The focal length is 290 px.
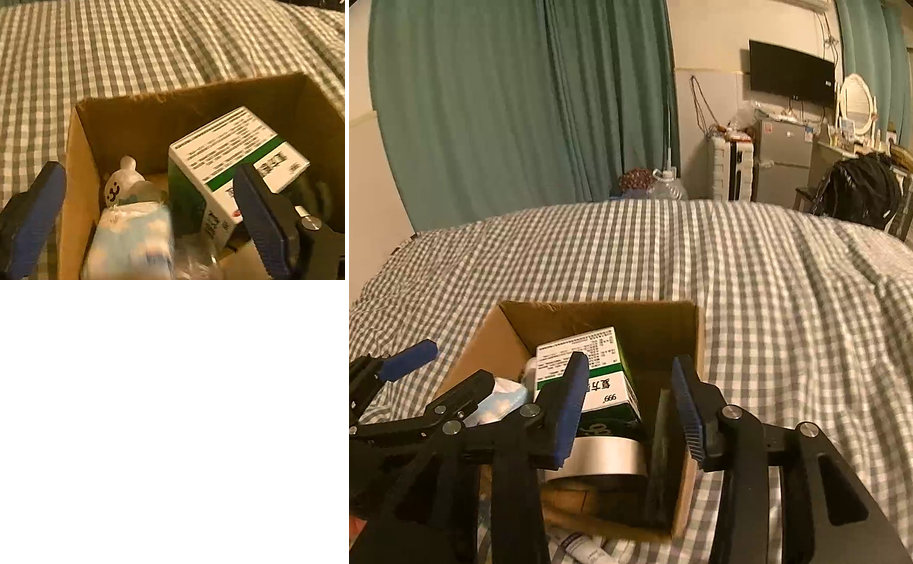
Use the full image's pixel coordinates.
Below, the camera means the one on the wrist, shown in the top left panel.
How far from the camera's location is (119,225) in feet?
0.608

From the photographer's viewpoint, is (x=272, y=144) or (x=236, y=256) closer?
(x=236, y=256)

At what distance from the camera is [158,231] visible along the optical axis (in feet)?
0.588

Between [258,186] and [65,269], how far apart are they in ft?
0.354

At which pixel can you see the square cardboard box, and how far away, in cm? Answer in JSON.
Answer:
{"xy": [207, 100], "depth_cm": 24.3}

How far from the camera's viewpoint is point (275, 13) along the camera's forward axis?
20.69 inches

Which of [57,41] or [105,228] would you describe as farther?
[57,41]

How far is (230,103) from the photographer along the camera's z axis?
0.825ft

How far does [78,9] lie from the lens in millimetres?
464

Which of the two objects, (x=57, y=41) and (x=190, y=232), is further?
(x=57, y=41)

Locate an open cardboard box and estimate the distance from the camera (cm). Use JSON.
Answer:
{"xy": [336, 128], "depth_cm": 21.7}

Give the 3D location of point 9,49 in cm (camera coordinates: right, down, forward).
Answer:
(-26.5, -14.0, 39.1)

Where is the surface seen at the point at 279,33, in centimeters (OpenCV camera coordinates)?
(19.2, -17.9, 45.5)

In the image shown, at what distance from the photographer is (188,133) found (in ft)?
0.871

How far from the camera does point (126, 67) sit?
394 mm

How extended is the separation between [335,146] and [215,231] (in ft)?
0.416

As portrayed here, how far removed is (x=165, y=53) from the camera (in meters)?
0.420

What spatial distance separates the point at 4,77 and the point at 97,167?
222mm

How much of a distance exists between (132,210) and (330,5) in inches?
53.74
